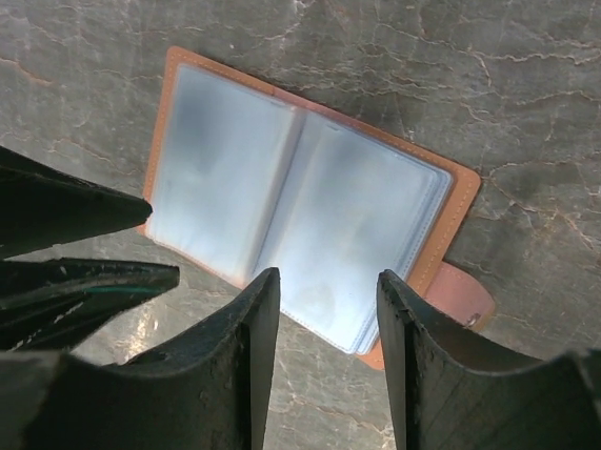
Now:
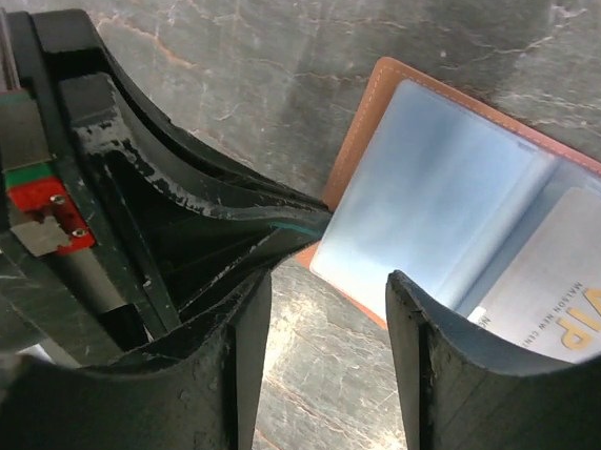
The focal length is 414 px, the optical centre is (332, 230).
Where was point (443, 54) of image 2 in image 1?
[232, 46]
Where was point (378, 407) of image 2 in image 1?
hidden
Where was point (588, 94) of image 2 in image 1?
[330, 61]
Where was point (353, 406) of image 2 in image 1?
hidden
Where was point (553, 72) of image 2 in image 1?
[304, 48]
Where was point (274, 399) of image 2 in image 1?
hidden
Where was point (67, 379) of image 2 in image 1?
on the gripper
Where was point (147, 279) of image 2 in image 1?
out of view
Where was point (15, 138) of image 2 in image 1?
out of view
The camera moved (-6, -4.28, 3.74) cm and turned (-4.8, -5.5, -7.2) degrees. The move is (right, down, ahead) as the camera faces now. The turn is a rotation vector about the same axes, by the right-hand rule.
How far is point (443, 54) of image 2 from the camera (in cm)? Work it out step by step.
Same point in image 1: (232, 46)
Lens distortion: small
Without the rotation = (232, 46) rotated by (4.8, 5.5, 7.2) degrees = (296, -3)
Disparity in x = 296 - 443 = -147 px
Pixels from centre = 296 - 332 = -36 px
Depth = (focal length × move right - pixels from centre × move ahead) / disparity = (414 × (-6) - (-36) × 3.74) / (-147) = (-2484 - (-134.64)) / (-147) = -2349.36 / (-147) = 16.0 cm
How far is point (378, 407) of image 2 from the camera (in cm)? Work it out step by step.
Same point in image 1: hidden, so can't triangulate
Depth ≈ 21.0 cm
